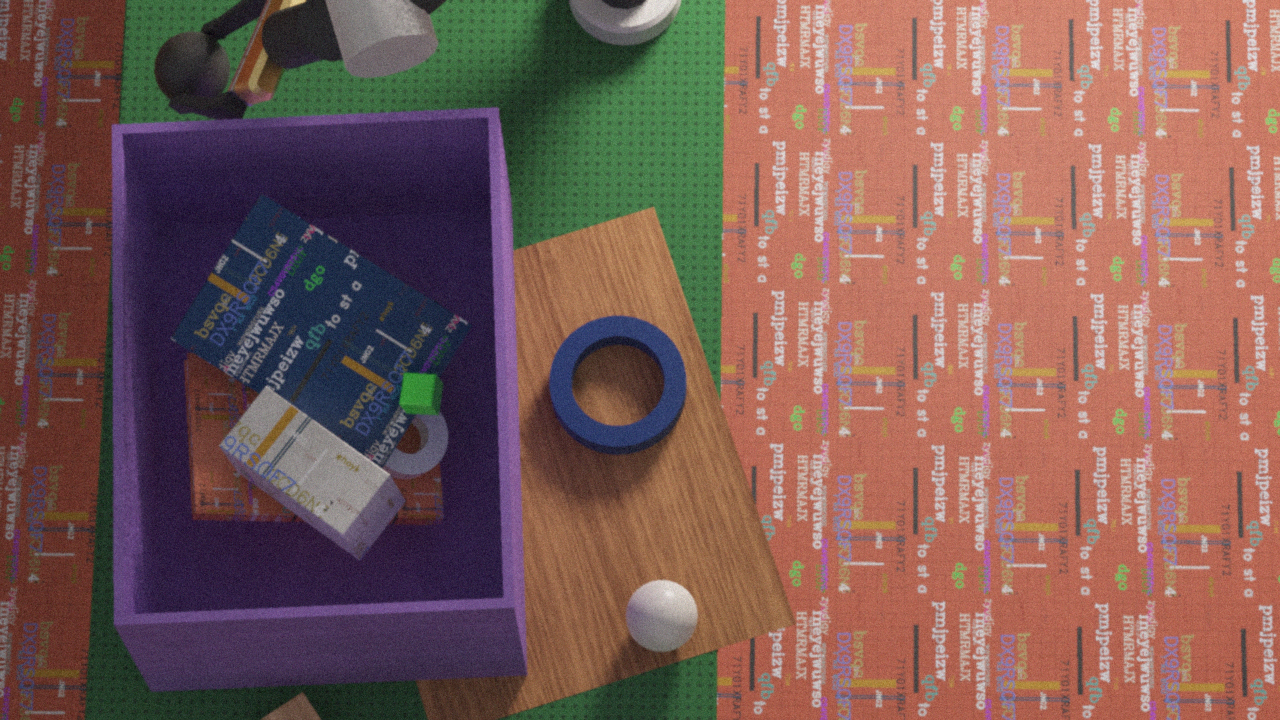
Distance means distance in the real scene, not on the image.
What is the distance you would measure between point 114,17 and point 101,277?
27.6cm

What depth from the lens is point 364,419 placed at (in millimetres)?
3372

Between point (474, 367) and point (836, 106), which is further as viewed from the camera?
point (836, 106)

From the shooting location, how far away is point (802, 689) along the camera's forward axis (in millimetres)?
4133

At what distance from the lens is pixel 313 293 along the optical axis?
335.7 cm

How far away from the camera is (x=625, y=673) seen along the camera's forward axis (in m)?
3.440

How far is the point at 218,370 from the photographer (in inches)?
134.12

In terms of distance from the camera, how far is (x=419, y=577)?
3464 mm

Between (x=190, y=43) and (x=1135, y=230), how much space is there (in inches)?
46.06

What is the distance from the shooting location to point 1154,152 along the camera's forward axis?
4290mm

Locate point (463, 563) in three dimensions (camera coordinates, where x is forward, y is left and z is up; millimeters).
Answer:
(3467, 142, -163)

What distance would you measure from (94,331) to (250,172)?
2.786ft

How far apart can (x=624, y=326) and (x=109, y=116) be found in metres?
0.995

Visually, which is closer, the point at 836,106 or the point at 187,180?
the point at 187,180

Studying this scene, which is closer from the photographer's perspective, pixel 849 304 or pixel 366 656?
pixel 366 656

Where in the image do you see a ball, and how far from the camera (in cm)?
[192,66], 346.6 cm

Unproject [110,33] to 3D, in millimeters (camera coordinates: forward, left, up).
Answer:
(4350, 533, 329)

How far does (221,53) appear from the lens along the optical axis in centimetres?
348.4
